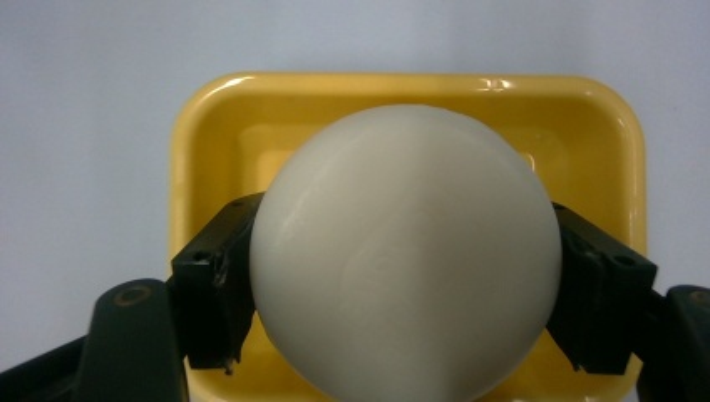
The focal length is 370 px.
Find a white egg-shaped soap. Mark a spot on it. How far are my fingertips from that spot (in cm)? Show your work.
Where the fingertips would meet: pixel (383, 222), depth ≈ 11.2 cm
White egg-shaped soap: pixel (407, 255), depth ≈ 6.0 cm
Ahead = object depth - fingertip depth = 6.0 - 11.2 = -5.2 cm
Right of the fingertips ≈ 0.0 cm
Down from the fingertips ≈ 0.2 cm
Total distance = sqrt(ahead^2 + right^2 + down^2) = sqrt((-5.2)^2 + 0.0^2 + 0.2^2) = 5.2 cm
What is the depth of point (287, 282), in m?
0.062
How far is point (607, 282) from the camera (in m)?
0.062
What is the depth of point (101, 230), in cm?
13.2
